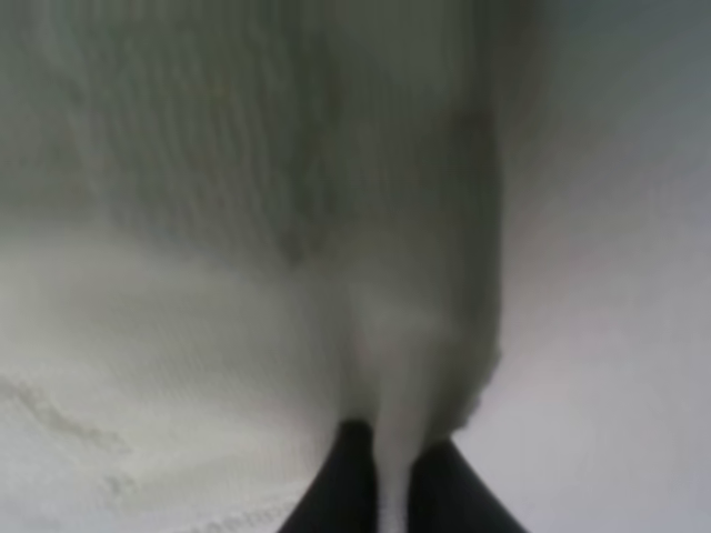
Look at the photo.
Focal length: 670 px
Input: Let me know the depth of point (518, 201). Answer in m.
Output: 0.093 metres
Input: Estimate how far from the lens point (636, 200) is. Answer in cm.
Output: 9.3 centimetres
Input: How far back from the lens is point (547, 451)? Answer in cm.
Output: 12.3 centimetres
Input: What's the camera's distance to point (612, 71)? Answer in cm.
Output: 8.3 centimetres
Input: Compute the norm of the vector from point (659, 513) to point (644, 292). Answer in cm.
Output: 5.6 centimetres
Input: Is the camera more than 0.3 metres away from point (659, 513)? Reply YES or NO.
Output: NO
